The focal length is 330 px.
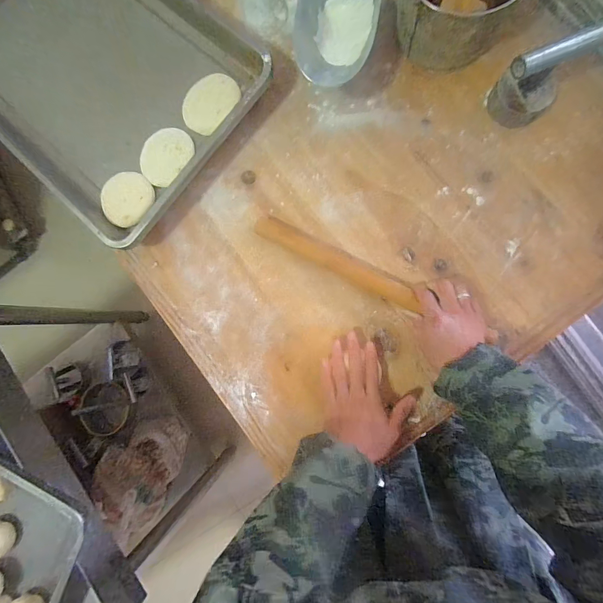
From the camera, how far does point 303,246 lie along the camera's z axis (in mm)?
549

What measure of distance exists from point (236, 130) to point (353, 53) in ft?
0.71

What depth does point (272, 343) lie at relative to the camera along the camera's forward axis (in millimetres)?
553

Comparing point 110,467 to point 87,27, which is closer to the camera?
point 87,27

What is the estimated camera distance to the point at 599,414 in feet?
3.83

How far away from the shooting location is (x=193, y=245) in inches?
22.51

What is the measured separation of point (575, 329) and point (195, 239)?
1337 millimetres

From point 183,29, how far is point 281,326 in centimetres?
55.1

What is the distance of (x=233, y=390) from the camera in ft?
1.83

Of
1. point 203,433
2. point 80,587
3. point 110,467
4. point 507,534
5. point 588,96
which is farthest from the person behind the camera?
point 203,433

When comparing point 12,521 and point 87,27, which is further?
point 87,27

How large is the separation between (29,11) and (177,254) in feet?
1.96

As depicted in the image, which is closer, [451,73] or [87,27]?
[451,73]

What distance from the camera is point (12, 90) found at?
2.125 ft

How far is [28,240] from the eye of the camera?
1585mm

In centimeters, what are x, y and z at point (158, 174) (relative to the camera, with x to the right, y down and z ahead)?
(-24.6, -21.8, 57.5)

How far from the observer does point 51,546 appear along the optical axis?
56.3 centimetres

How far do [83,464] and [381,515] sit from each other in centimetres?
106.6

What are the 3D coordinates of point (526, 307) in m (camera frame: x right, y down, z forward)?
(0.342, 0.009, 0.507)

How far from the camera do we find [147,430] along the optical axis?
1109 mm

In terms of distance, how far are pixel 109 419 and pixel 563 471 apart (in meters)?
1.19

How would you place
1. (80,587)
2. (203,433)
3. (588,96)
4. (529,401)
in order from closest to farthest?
(529,401) → (588,96) → (80,587) → (203,433)

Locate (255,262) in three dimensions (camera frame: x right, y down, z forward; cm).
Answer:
(-7.6, -6.5, 56.1)
